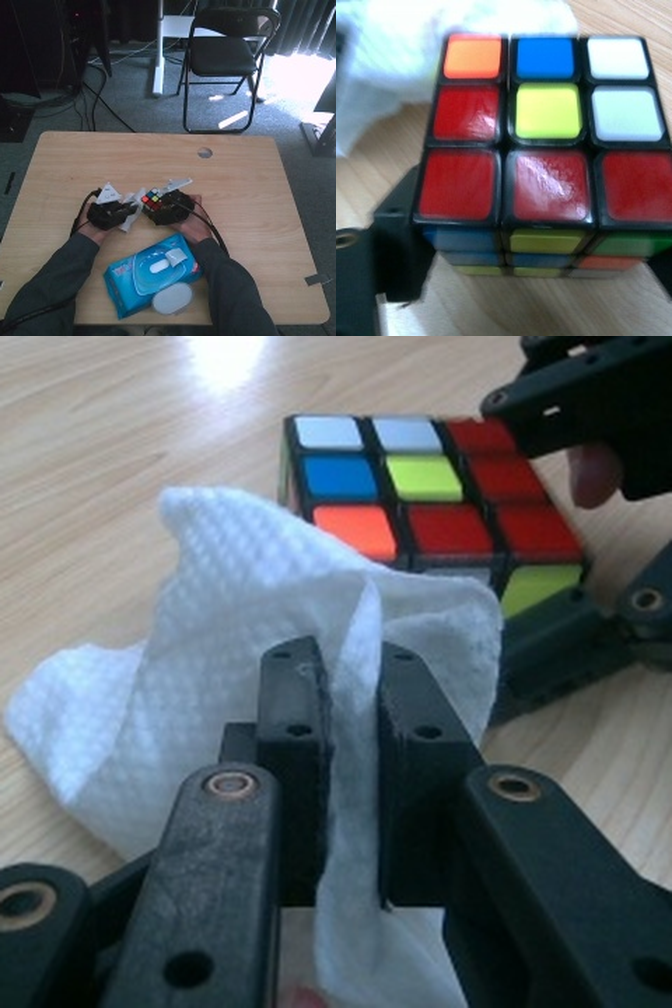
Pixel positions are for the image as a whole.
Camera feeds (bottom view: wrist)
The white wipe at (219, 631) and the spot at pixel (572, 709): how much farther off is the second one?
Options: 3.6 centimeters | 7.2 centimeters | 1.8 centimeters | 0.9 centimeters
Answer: 7.2 centimeters
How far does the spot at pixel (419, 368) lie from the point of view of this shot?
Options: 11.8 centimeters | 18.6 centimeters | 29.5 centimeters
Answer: 29.5 centimeters
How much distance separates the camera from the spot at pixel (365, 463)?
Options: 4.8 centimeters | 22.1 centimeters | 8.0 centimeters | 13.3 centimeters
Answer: 13.3 centimeters
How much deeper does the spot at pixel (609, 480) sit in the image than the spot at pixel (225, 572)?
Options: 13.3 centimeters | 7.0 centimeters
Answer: 7.0 centimeters
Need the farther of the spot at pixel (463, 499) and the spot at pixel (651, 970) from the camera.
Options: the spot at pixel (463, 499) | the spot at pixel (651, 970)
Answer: the spot at pixel (463, 499)
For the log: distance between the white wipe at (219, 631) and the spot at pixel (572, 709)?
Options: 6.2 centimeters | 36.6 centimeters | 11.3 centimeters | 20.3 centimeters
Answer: 11.3 centimeters
